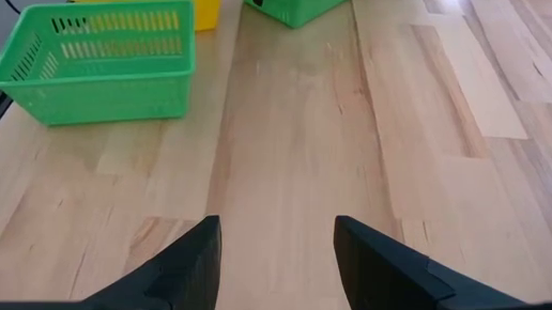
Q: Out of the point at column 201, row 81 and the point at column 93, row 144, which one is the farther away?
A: the point at column 201, row 81
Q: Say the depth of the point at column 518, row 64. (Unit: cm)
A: around 38.8 cm
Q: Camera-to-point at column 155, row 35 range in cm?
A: around 33.8 cm
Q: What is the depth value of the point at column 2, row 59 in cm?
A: around 25.4 cm
